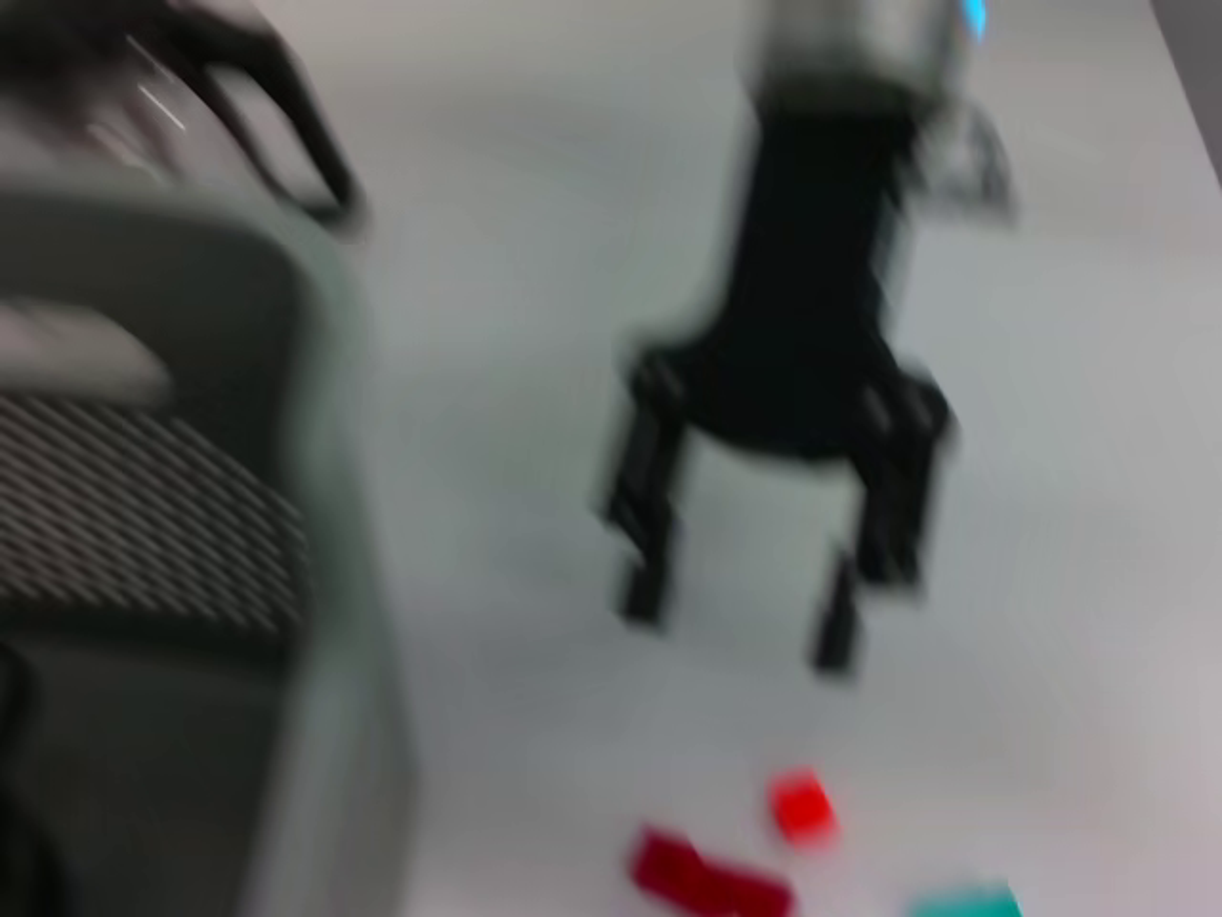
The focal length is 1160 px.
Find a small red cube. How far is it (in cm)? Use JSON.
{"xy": [804, 816], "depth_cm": 37.2}
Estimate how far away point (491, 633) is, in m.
0.419
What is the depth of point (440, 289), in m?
0.527
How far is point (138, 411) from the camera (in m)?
0.316
